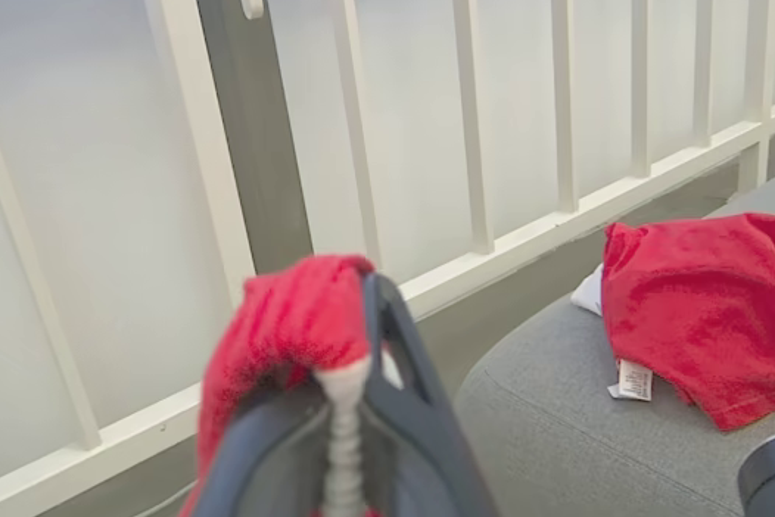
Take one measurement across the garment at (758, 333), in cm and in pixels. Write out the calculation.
True size ~ 14.7 cm
Opposite edges: (749, 213), (765, 414)
Size in the image = sqrt((765 - 749)**2 + (414 - 213)**2) = 202 px
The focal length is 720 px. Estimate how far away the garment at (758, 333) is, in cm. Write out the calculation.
Distance from the camera = focal length * true size / size in the image = 720 * 14.7 / 202 = 52.4 cm
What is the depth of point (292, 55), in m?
1.008
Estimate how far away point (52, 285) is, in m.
0.935
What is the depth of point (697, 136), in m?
1.312
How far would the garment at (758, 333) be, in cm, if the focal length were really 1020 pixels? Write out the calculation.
Distance from the camera = focal length * true size / size in the image = 1020 * 14.7 / 202 = 74.2 cm
